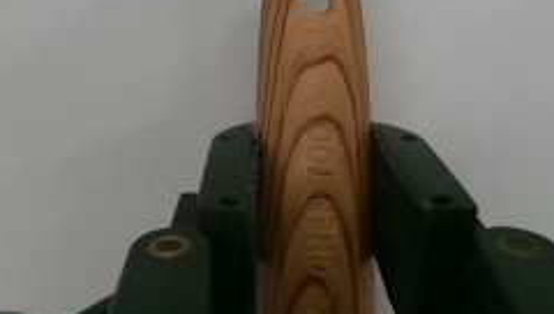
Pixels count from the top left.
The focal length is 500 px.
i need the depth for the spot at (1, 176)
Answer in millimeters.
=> The camera is 124 millimeters from the spot at (1, 176).
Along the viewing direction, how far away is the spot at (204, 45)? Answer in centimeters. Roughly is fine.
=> Roughly 13 centimeters.
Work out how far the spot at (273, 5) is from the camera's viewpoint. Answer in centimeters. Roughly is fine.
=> That's 10 centimeters.
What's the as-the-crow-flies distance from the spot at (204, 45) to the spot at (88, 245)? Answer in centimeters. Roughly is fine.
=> 6 centimeters
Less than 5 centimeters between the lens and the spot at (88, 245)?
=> No.
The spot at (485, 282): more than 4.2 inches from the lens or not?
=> No.
